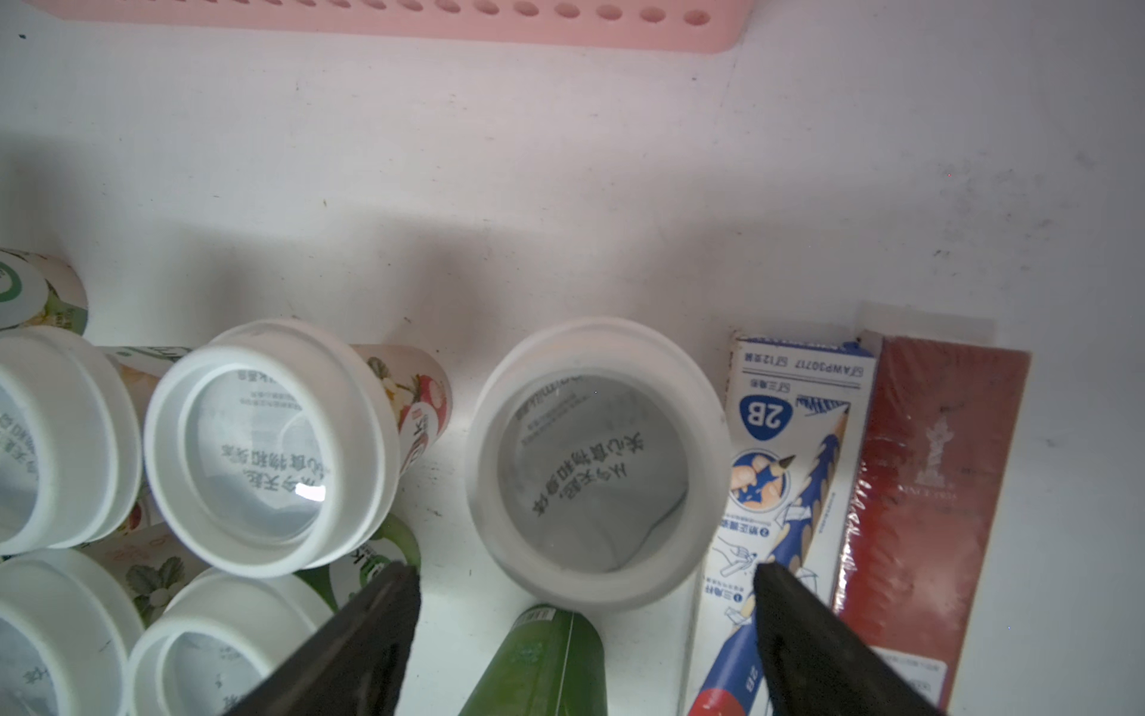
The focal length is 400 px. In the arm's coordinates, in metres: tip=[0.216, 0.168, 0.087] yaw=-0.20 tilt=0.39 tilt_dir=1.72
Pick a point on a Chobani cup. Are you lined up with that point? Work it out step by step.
Chobani cup: at (291, 421)
Going straight down, the gripper lands at: (600, 461)
Offset right in the picture ≈ -0.088 m
Offset up in the picture ≈ 0.029 m
Picture right, in the arm's axes = (cos(yaw), sin(yaw)) = (cos(-0.20), sin(-0.20)) = (0.980, -0.199)
Picture up, in the arm's axes = (-sin(yaw), cos(yaw)) = (0.199, 0.980)
Move = offset right * picture right + offset up * picture up = -0.088 * (0.980, -0.199) + 0.029 * (0.199, 0.980) = (-0.080, 0.046) m
Goal = tip + move = (0.216, 0.168) + (-0.080, 0.046) = (0.136, 0.214) m
Length of the move = sqrt((-0.080)^2 + 0.046^2) = 0.092 m
Lined up (within 0.02 m)? 0.092 >= 0.02, so no
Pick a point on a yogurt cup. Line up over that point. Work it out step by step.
Yogurt cup: at (232, 627)
Going straight down, the gripper lands at: (600, 461)
Offset right in the picture ≈ -0.103 m
Offset up in the picture ≈ -0.027 m
Picture right, in the arm's axes = (cos(yaw), sin(yaw)) = (cos(-0.20), sin(-0.20)) = (0.980, -0.199)
Picture up, in the arm's axes = (-sin(yaw), cos(yaw)) = (0.199, 0.980)
Move = offset right * picture right + offset up * picture up = -0.103 * (0.980, -0.199) + (-0.027) * (0.199, 0.980) = (-0.106, -0.006) m
Goal = tip + move = (0.216, 0.168) + (-0.106, -0.006) = (0.110, 0.162) m
Length of the move = sqrt((-0.106)^2 + (-0.006)^2) = 0.106 m
Lined up before moving (within 0.02 m)? 0.106 >= 0.02, so no
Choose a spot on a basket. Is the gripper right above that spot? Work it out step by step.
Basket: at (693, 25)
Going straight down, the gripper lands at: (600, 461)
Offset right in the picture ≈ 0.031 m
Offset up in the picture ≈ 0.151 m
Picture right, in the arm's axes = (cos(yaw), sin(yaw)) = (cos(-0.20), sin(-0.20)) = (0.980, -0.199)
Picture up, in the arm's axes = (-sin(yaw), cos(yaw)) = (0.199, 0.980)
Move = offset right * picture right + offset up * picture up = 0.031 * (0.980, -0.199) + 0.151 * (0.199, 0.980) = (0.060, 0.142) m
Goal = tip + move = (0.216, 0.168) + (0.060, 0.142) = (0.276, 0.310) m
Length of the move = sqrt(0.060^2 + 0.142^2) = 0.154 m
Lined up (within 0.02 m)? 0.154 >= 0.02, so no
